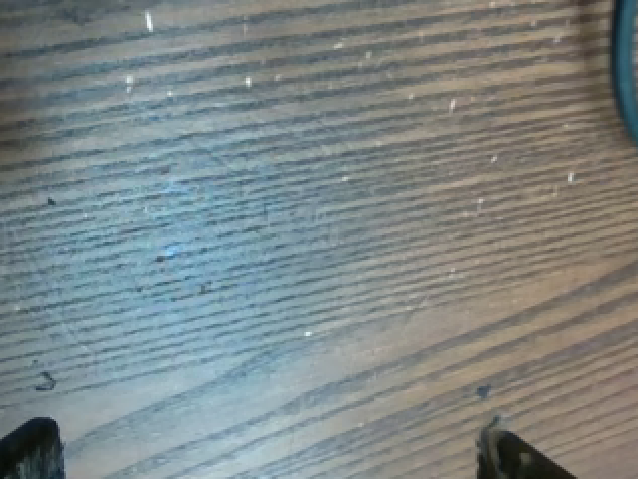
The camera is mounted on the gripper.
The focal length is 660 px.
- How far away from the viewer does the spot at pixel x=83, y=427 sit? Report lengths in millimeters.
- about 149 millimeters
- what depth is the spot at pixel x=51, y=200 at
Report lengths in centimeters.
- about 11 centimeters
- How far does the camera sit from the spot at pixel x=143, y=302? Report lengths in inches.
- about 5 inches
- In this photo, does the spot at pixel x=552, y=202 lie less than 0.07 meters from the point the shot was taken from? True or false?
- false
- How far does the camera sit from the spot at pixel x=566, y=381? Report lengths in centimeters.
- about 20 centimeters
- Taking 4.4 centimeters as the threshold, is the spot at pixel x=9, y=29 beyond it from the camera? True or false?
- true
